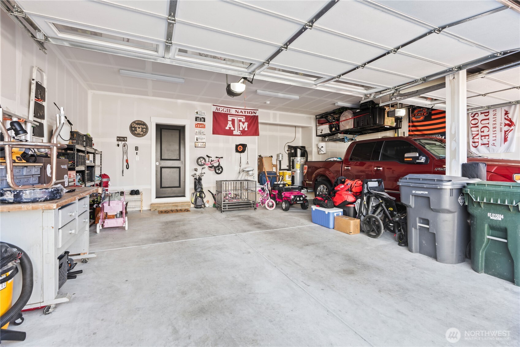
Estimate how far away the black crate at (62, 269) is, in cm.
209.8
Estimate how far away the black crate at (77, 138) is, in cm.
383.0
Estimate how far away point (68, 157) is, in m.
3.639
